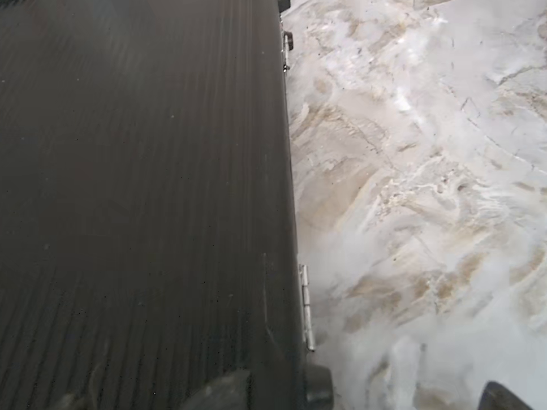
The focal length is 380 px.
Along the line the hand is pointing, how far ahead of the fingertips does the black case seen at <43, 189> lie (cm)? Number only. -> 7.1
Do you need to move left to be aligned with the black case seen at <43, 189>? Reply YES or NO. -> YES
